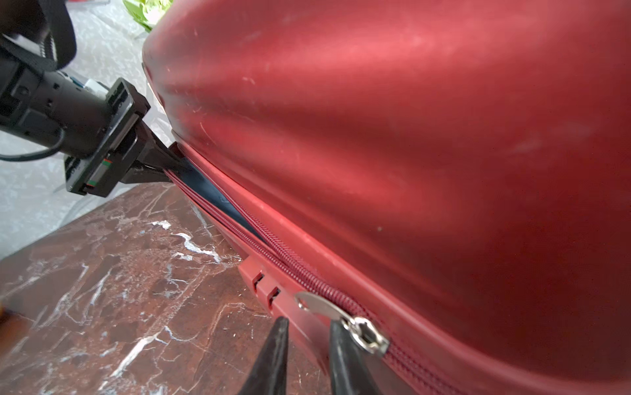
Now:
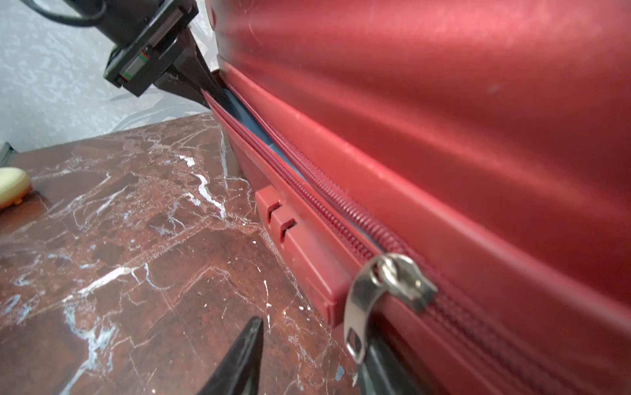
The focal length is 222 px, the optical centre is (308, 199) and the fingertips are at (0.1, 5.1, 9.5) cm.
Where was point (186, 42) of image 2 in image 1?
[146, 138]
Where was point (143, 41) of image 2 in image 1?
[104, 149]
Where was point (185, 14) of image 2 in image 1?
[140, 116]
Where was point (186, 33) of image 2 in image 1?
[144, 130]
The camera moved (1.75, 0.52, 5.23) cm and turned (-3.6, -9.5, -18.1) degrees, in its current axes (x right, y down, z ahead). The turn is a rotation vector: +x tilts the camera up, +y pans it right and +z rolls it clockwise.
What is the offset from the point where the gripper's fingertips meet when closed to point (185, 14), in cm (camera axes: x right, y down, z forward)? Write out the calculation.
Match in image 1: (140, 116)
Lens distortion: small, but non-square pixels can throw off triangulation
Depth ≈ 19.5 cm
Right of the camera ≈ -10.8 cm
Down from the camera ≈ -15.1 cm
Offset = (right, down, depth) - fingertips = (-10.8, -15.1, 19.5) - (0.1, 5.1, 9.5) = (-10.9, -20.2, 10.0) cm
Would closing now pinch that exact spot? no
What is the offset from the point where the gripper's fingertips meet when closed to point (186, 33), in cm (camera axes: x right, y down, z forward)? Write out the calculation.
Match in image 1: (144, 130)
Lens distortion: small, but non-square pixels can throw off triangulation
Depth ≈ 21.7 cm
Right of the camera ≈ -11.9 cm
Down from the camera ≈ -15.1 cm
Offset = (right, down, depth) - fingertips = (-11.9, -15.1, 21.7) - (0.1, 5.1, 9.5) = (-12.0, -20.2, 12.2) cm
Would closing now pinch that exact spot? no
